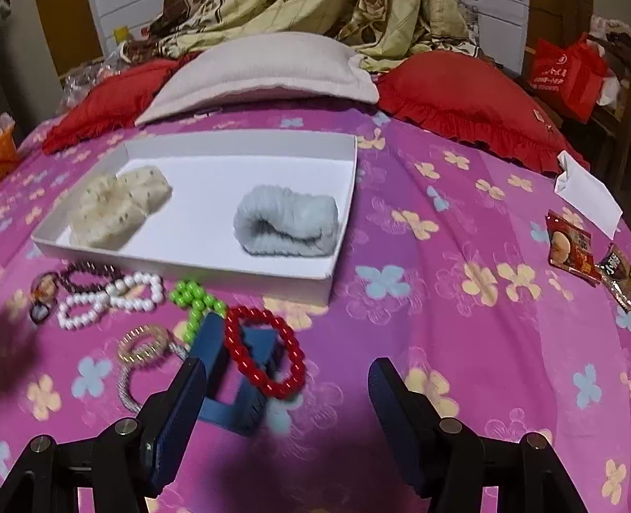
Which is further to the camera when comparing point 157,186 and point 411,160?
point 411,160

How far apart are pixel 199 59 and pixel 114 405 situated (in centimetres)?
59.5

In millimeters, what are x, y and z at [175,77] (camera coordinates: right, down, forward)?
(-254, -349, 483)

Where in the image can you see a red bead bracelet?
(264,353)

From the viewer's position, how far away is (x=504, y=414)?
0.157m

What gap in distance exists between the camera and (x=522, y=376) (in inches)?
6.83

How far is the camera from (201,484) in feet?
0.439

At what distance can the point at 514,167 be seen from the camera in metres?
0.367

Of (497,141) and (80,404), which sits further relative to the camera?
(497,141)

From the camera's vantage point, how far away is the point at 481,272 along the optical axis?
0.733 ft

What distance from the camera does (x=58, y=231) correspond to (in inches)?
11.17

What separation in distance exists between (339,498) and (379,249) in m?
0.185

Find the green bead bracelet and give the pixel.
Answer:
(196,302)

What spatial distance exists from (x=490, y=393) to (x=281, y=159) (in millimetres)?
318

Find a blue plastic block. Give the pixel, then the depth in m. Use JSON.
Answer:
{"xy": [245, 388], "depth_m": 0.154}

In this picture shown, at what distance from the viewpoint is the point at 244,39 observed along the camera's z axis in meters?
0.496

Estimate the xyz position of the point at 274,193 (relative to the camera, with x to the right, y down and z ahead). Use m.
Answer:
(-0.031, -0.050, 0.242)

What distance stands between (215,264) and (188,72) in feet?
1.439

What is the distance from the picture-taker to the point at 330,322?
21.0 cm

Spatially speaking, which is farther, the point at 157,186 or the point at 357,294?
the point at 157,186
